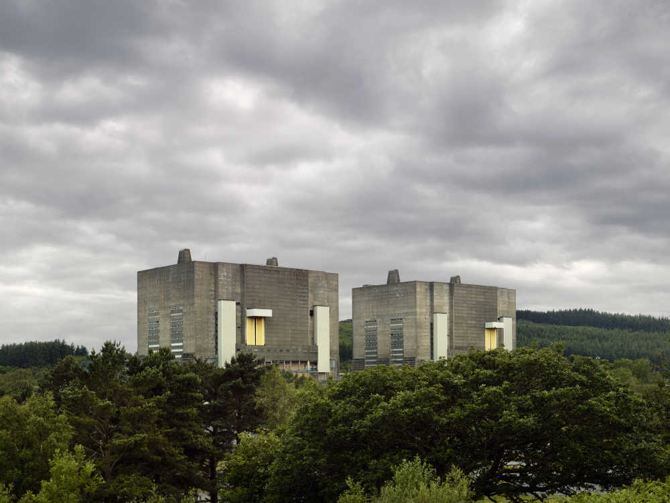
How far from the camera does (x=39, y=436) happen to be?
52.8 m

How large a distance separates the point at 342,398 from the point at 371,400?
447cm

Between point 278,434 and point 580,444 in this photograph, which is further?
point 278,434

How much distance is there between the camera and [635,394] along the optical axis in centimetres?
5531

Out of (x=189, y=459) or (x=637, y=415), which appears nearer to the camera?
(x=637, y=415)

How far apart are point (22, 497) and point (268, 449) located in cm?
1993

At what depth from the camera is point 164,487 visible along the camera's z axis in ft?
197

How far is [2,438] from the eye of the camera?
170 feet

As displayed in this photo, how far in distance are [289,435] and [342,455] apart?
4835 millimetres

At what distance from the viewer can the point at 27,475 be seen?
52062mm

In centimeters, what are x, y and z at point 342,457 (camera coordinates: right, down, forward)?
(55, 1618, 5509)

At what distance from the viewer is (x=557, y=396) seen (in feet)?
169

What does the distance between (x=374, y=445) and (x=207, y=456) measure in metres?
23.7

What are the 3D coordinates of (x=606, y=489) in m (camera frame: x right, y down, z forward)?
(20.10, 17.67, 52.03)

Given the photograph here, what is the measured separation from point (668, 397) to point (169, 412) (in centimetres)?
4367

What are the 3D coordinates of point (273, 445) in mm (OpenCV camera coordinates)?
(-5339, 16891, 61094)

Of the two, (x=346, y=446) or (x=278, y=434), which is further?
(x=278, y=434)

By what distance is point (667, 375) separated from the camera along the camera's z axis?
55.5m

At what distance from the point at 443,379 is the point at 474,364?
3844mm

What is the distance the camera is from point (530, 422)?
48.8 metres

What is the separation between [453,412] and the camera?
2044 inches
